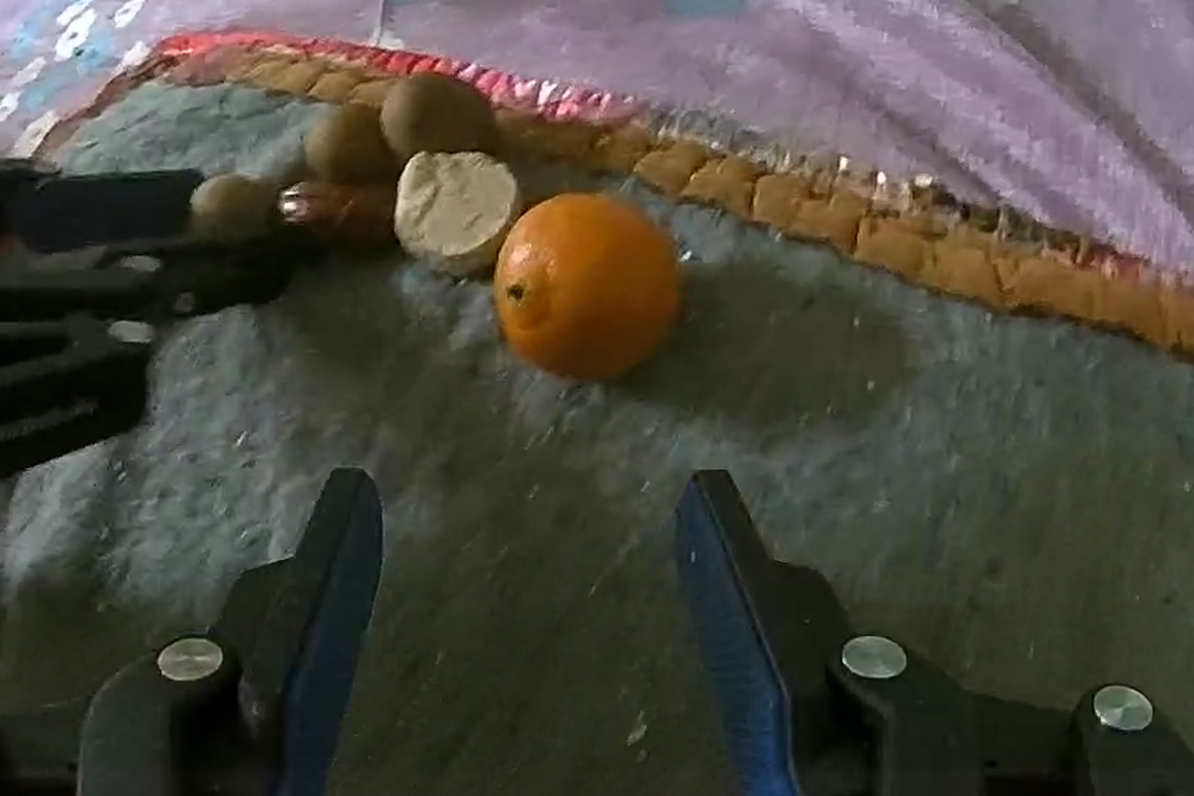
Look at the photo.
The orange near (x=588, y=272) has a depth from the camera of 14.7 cm.
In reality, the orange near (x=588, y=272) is 3.3 cm wide.
